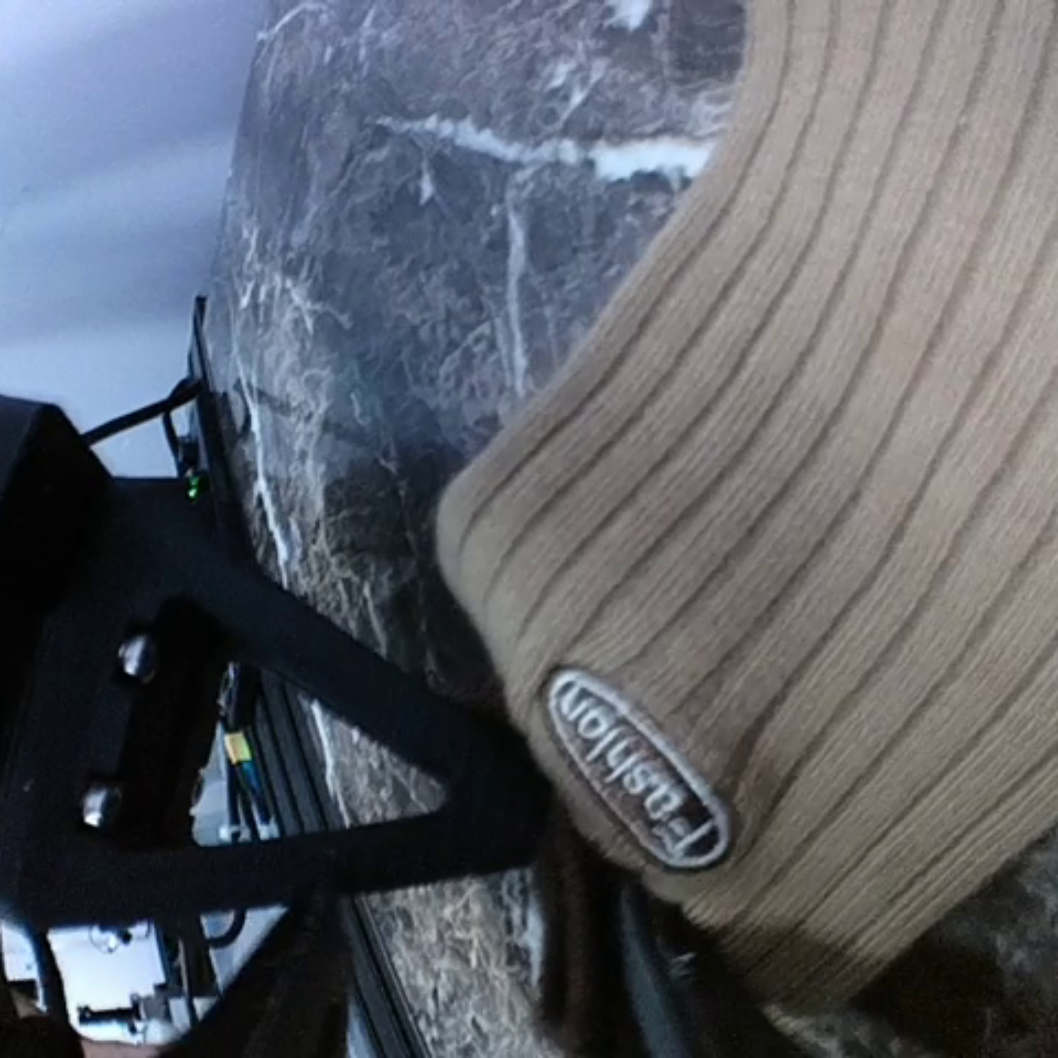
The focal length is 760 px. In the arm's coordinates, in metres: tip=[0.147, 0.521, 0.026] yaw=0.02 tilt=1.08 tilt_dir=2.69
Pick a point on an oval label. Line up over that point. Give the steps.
Oval label: at (646, 783)
Where the gripper would land: (488, 914)
Offset right in the picture: about 0.017 m
Offset up in the picture: about 0.023 m
Picture right, in the arm's axes = (cos(yaw), sin(yaw)) = (cos(0.02), sin(0.02)) = (1.000, 0.020)
Picture up, in the arm's axes = (-sin(yaw), cos(yaw)) = (-0.020, 1.000)
Move = offset right * picture right + offset up * picture up = 0.017 * (1.000, 0.020) + 0.023 * (-0.020, 1.000) = (0.017, 0.023) m
Goal = tip + move = (0.147, 0.521) + (0.017, 0.023) = (0.164, 0.544) m
Distance to move = sqrt(0.017^2 + 0.023^2) = 0.029 m
Already lined up (within 0.02 m)? 0.029 >= 0.02, so no
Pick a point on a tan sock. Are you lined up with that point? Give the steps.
Tan sock: at (832, 567)
Where the gripper would land: (488, 914)
Offset right in the picture: about 0.038 m
Offset up in the picture: about 0.049 m
Picture right, in the arm's axes = (cos(yaw), sin(yaw)) = (cos(0.02), sin(0.02)) = (1.000, 0.020)
Picture up, in the arm's axes = (-sin(yaw), cos(yaw)) = (-0.020, 1.000)
Move = offset right * picture right + offset up * picture up = 0.038 * (1.000, 0.020) + 0.049 * (-0.020, 1.000) = (0.037, 0.050) m
Goal = tip + move = (0.147, 0.521) + (0.037, 0.050) = (0.184, 0.571) m
Distance to move = sqrt(0.037^2 + 0.050^2) = 0.062 m
Lined up (within 0.02 m)? 0.062 >= 0.02, so no
